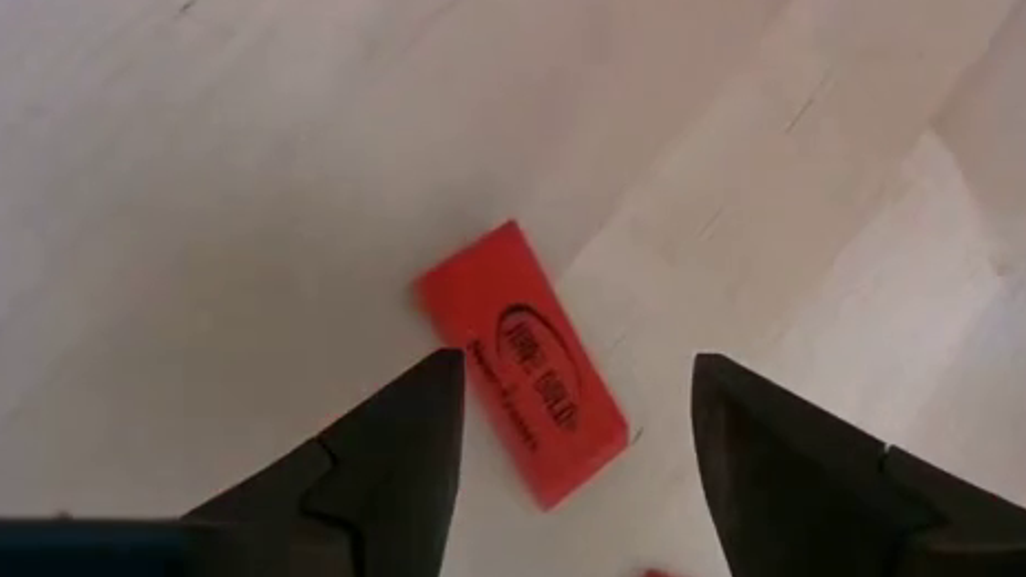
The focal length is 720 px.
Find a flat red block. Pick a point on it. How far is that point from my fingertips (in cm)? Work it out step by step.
Where the fingertips would meet: at (575, 382), depth ≈ 11.0 cm
Flat red block: at (520, 361), depth ≈ 11.9 cm
Forward = object depth - fingertip depth = 11.9 - 11.0 = 0.9 cm
Right of the fingertips ≈ -0.8 cm
Down from the fingertips ≈ -0.2 cm
Distance = sqrt(forward^2 + right^2 + down^2) = sqrt(0.9^2 + (-0.8)^2 + (-0.2)^2) = 1.2 cm
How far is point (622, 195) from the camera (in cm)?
13.5
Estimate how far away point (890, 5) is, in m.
0.164
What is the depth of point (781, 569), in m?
0.077
